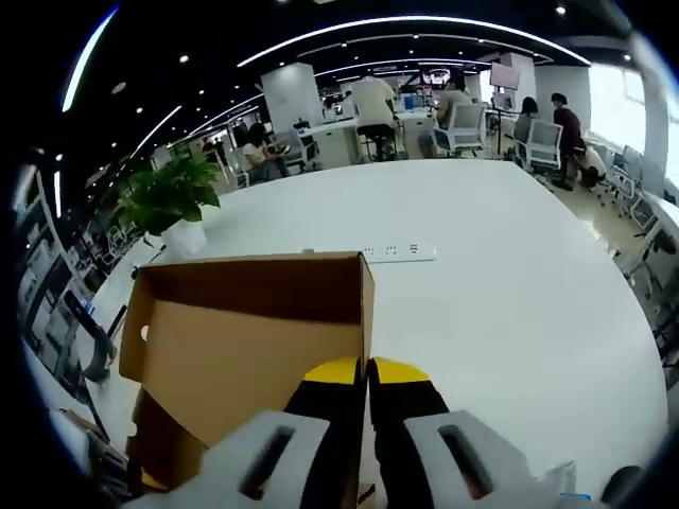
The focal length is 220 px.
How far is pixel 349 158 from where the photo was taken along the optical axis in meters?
2.863

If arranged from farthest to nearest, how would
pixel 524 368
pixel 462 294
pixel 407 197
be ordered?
pixel 407 197
pixel 462 294
pixel 524 368

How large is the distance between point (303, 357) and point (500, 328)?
0.255 meters

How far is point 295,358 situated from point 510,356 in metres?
0.251

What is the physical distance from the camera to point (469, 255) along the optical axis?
0.365 m

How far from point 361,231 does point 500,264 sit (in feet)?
0.956

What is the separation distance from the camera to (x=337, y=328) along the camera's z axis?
15.0cm

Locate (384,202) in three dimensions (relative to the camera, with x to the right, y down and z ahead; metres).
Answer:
(0.074, -0.150, 0.576)

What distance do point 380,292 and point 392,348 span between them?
3.89 inches

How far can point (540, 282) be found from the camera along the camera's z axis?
278 mm

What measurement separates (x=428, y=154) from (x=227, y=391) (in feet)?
9.720

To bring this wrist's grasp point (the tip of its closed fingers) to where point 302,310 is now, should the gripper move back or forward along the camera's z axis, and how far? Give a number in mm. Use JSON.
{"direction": "forward", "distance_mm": 37}

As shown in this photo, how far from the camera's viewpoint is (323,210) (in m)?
0.602

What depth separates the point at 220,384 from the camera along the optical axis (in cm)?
13.4

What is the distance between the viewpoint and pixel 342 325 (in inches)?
5.95

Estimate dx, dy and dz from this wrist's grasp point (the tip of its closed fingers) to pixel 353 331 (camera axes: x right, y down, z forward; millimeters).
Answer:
(-13, -6, 19)

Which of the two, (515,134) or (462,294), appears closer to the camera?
(462,294)

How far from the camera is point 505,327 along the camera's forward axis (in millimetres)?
244

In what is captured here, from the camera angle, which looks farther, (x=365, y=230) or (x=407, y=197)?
(x=407, y=197)

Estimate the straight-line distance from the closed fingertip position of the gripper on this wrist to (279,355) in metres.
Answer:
0.070

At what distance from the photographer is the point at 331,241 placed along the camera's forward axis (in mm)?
477

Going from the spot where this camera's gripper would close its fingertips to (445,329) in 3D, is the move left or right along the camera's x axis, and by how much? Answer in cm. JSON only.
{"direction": "right", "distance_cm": 10.6}

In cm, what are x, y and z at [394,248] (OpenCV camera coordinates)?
(7.1, -1.9, 41.8)

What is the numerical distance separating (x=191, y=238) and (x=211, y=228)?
0.172 metres

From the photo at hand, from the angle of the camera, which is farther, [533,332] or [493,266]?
[493,266]

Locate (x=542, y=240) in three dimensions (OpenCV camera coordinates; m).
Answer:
(0.392, -0.039, 0.349)

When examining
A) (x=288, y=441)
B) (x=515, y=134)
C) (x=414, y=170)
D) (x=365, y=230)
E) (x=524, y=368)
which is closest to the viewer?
(x=288, y=441)
